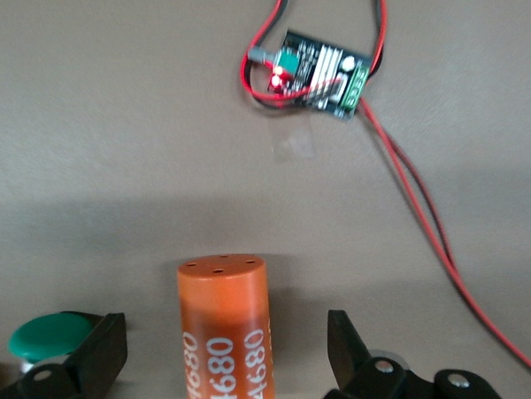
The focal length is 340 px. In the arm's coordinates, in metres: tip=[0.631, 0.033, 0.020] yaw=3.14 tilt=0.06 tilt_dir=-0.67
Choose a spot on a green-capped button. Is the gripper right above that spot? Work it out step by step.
Green-capped button: pixel (50, 336)
Where the gripper would land: (229, 320)
Offset right in the picture ≈ -0.096 m
Offset up in the picture ≈ -0.013 m
Picture right, in the arm's axes = (cos(yaw), sin(yaw)) = (cos(3.14), sin(3.14)) = (-1.000, 0.002)
Picture up, in the arm's axes = (-sin(yaw), cos(yaw)) = (-0.002, -1.000)
Move = offset right · picture right + offset up · picture up = -0.096 · (-1.000, 0.002) + (-0.013) · (-0.002, -1.000) = (0.096, 0.013) m
New position = tip + move = (0.631, 0.033) + (0.096, 0.013) = (0.727, 0.046) m
Length of the move = √(0.096² + 0.013²) = 0.097 m
Lined up (within 0.02 m)? 0.097 ≥ 0.02, so no
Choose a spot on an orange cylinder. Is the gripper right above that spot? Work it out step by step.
Orange cylinder: pixel (223, 288)
Where the gripper would land: (229, 320)
Offset right in the picture ≈ 0.000 m
Offset up in the picture ≈ 0.020 m
Picture right, in the arm's axes = (cos(yaw), sin(yaw)) = (cos(3.14), sin(3.14)) = (-1.000, 0.002)
Picture up, in the arm's axes = (-sin(yaw), cos(yaw)) = (-0.002, -1.000)
Move = offset right · picture right + offset up · picture up = 0.000 · (-1.000, 0.002) + 0.020 · (-0.002, -1.000) = (0.000, -0.020) m
New position = tip + move = (0.631, 0.033) + (0.000, -0.020) = (0.631, 0.013) m
Length of the move = √(0.000² + (-0.020)²) = 0.02000 m
Lined up (within 0.02 m)? 0.02000 ≥ 0.02, so no
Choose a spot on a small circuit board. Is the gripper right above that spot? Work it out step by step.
Small circuit board: pixel (334, 71)
Where the gripper would land: (229, 320)
Offset right in the picture ≈ 0.056 m
Offset up in the picture ≈ 0.123 m
Picture right, in the arm's axes = (cos(yaw), sin(yaw)) = (cos(3.14), sin(3.14)) = (-1.000, 0.002)
Picture up, in the arm's axes = (-sin(yaw), cos(yaw)) = (-0.002, -1.000)
Move = offset right · picture right + offset up · picture up = 0.056 · (-1.000, 0.002) + 0.123 · (-0.002, -1.000) = (-0.056, -0.123) m
New position = tip + move = (0.631, 0.033) + (-0.056, -0.123) = (0.575, -0.090) m
Length of the move = √((-0.056)² + (-0.123)²) = 0.135 m
Lined up (within 0.02 m)? 0.135 ≥ 0.02, so no
